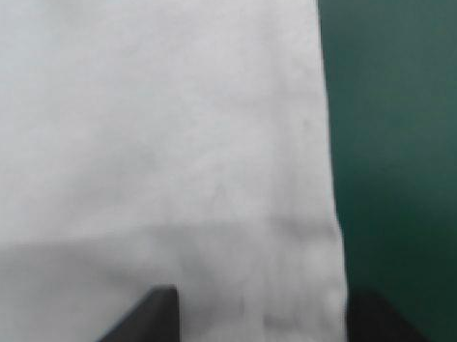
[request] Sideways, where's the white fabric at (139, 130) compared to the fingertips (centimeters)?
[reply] Left: 2.9 cm.
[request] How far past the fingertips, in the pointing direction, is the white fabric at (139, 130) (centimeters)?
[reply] 0.6 cm.
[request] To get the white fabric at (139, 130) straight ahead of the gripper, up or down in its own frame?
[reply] Up.
